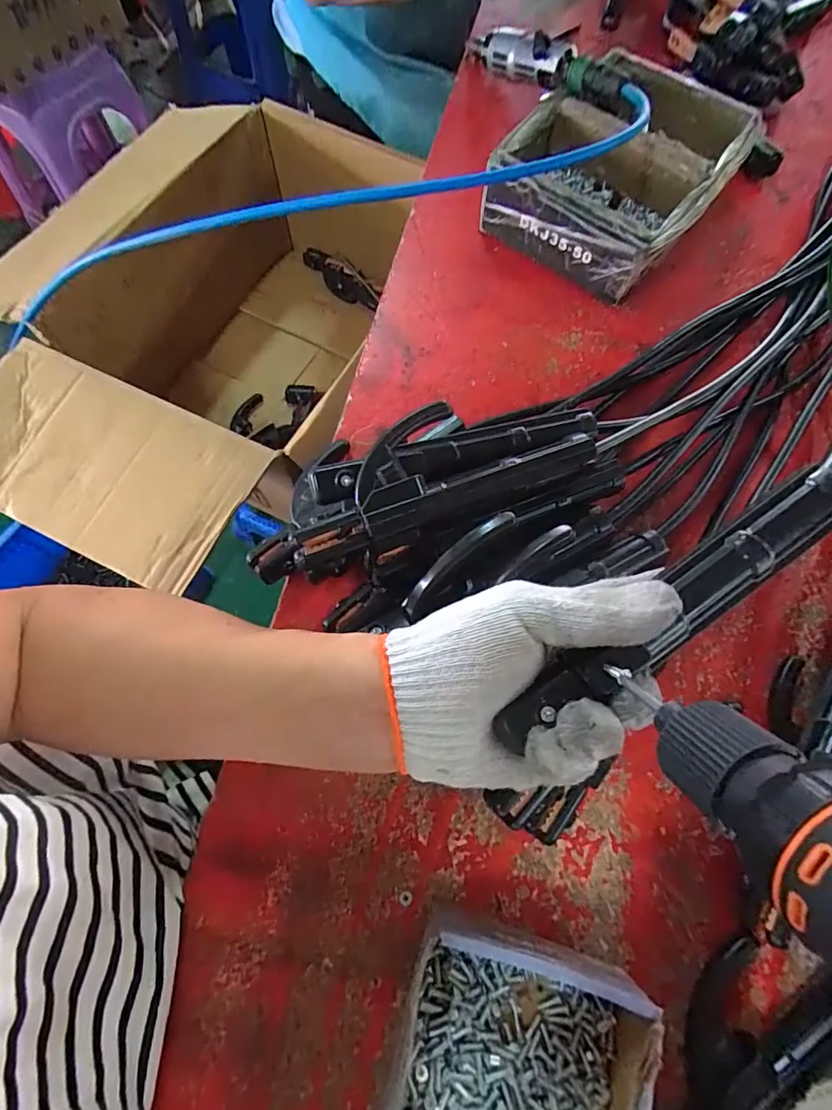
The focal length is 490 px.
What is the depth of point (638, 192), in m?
0.464
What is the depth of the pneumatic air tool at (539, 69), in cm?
53.5
